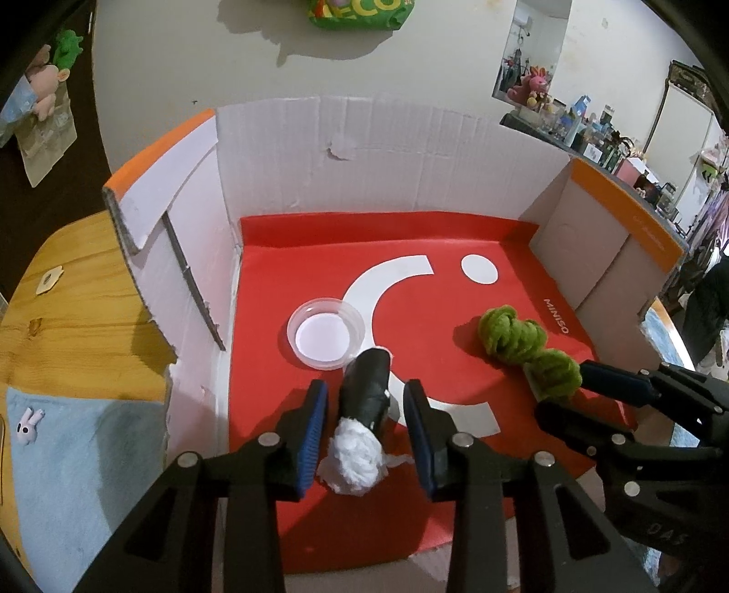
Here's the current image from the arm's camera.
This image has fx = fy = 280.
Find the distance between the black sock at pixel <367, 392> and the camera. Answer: 10.2 cm.
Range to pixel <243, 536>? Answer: 4.0 cm.
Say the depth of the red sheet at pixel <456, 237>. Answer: 22.1 cm.
